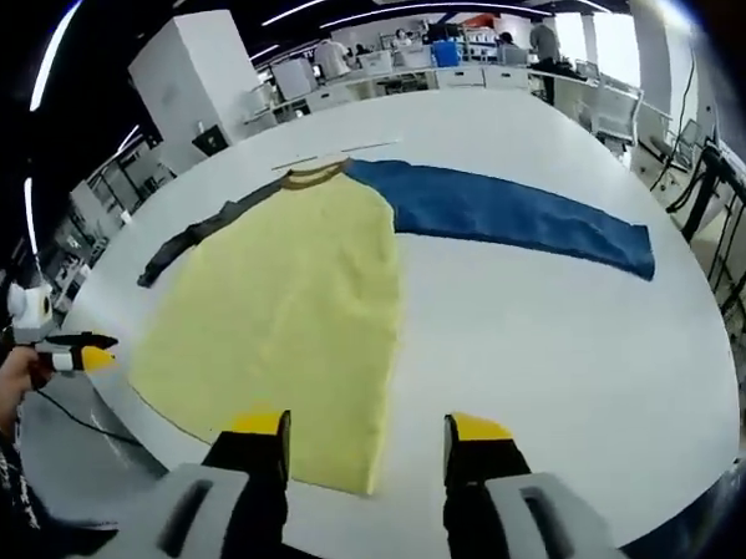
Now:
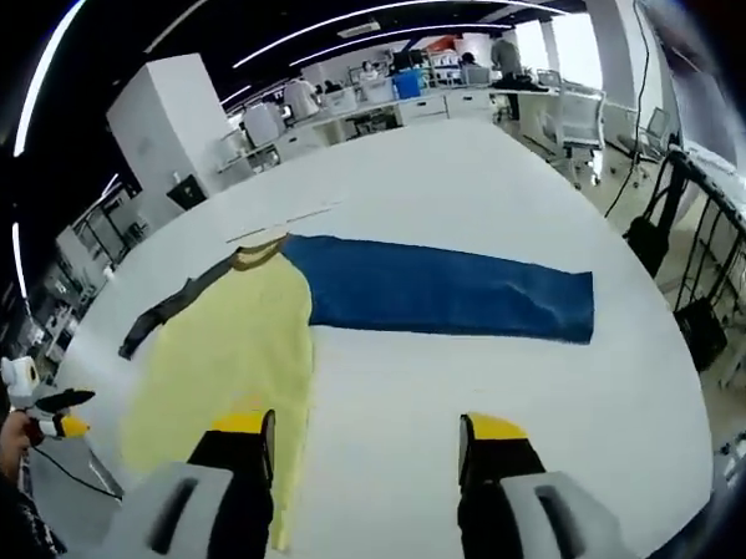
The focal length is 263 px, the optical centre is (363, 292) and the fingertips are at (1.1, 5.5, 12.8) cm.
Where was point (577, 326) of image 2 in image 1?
[643, 265]
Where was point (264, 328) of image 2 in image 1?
[330, 238]
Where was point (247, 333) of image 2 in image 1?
[307, 244]
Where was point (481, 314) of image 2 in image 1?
[566, 240]
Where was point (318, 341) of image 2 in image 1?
[404, 247]
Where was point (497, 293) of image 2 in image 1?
[576, 226]
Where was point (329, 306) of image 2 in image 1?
[412, 217]
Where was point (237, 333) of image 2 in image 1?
[296, 243]
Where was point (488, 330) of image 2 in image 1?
[575, 254]
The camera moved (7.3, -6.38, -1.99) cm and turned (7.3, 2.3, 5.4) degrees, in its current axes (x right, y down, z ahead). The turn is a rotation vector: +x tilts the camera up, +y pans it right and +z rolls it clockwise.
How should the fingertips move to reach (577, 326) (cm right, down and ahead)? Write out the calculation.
Match in image 1: (643, 265)
Lens distortion: too large to triangulate
Depth by eye ~ 18.0 cm
Right of the camera ~ 19.5 cm
Down from the camera ~ 3.1 cm
Offset = (right, down, depth) - fingertips = (19.5, 3.1, 18.0) - (1.1, 5.5, 12.8) = (18.4, -2.4, 5.2) cm
Between the fingers? no
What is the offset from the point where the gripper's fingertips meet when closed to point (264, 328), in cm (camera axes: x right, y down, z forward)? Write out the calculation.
Match in image 1: (330, 238)
Lens distortion: too large to triangulate
Depth by eye ~ 30.6 cm
Right of the camera ~ -12.2 cm
Down from the camera ~ 4.4 cm
Offset = (right, down, depth) - fingertips = (-12.2, 4.4, 30.6) - (1.1, 5.5, 12.8) = (-13.3, -1.1, 17.8) cm
Between the fingers? no
